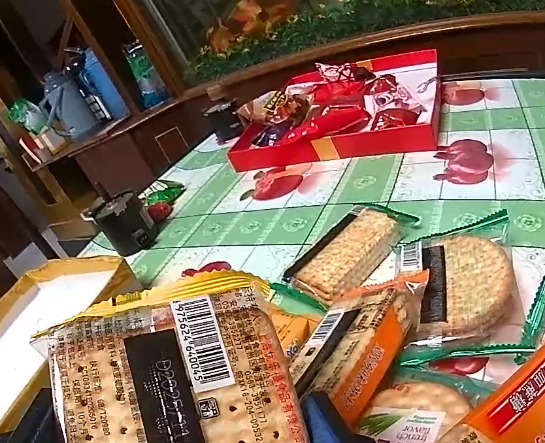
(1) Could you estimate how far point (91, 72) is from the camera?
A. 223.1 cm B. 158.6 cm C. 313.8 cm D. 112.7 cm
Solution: B. 158.6 cm
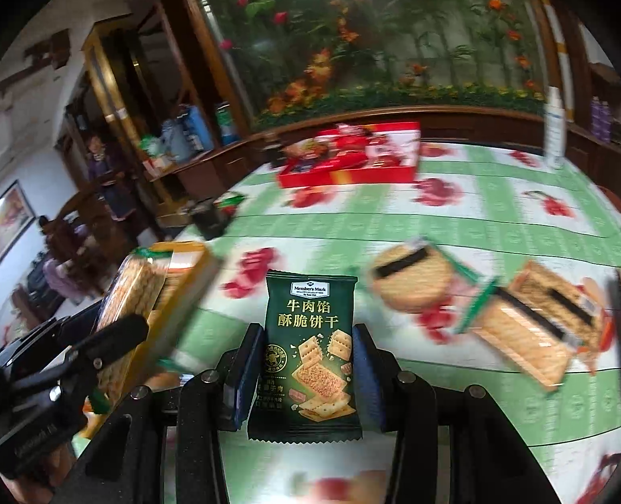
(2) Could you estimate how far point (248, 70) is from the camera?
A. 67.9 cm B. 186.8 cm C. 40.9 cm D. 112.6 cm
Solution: D. 112.6 cm
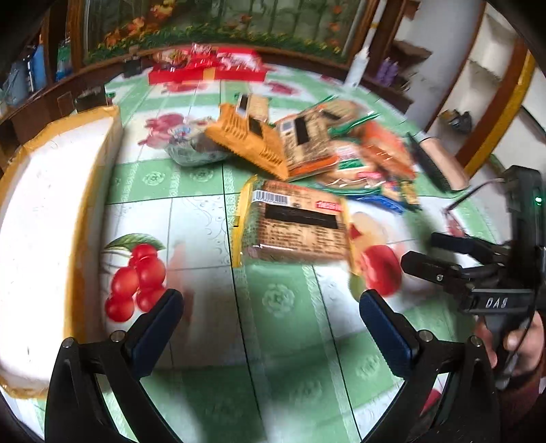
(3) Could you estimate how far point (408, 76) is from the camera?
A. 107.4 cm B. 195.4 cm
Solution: A. 107.4 cm
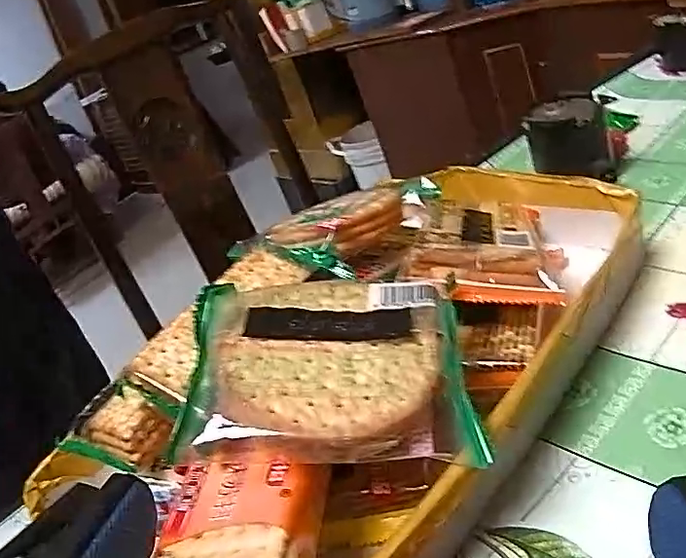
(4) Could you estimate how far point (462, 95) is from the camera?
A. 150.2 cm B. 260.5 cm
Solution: A. 150.2 cm
